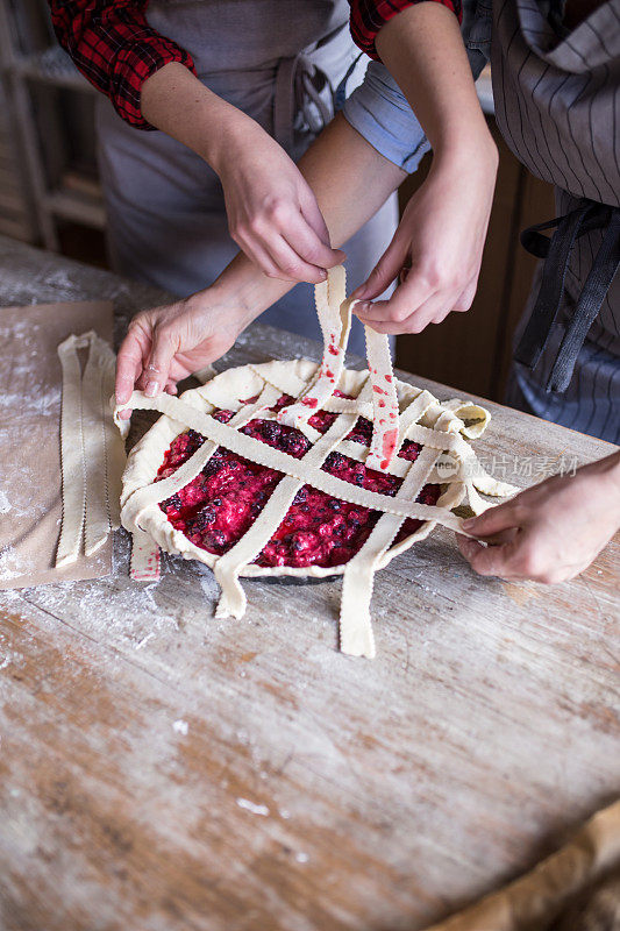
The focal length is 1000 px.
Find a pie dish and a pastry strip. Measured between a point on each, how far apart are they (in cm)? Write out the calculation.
Pie dish: pixel (301, 470), depth ≈ 76.0 cm
Pastry strip: pixel (289, 461), depth ≈ 76.8 cm
Offset in the image plane ≈ 1.2 cm
Depth offset = 76.8 - 76.0 = 0.8 cm
Straight-line distance = √(offset in the image plane² + depth offset²) = √(1.2² + 0.8²) = 1.4 cm
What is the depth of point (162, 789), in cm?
60.0
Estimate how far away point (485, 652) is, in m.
0.667
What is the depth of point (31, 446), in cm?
84.6
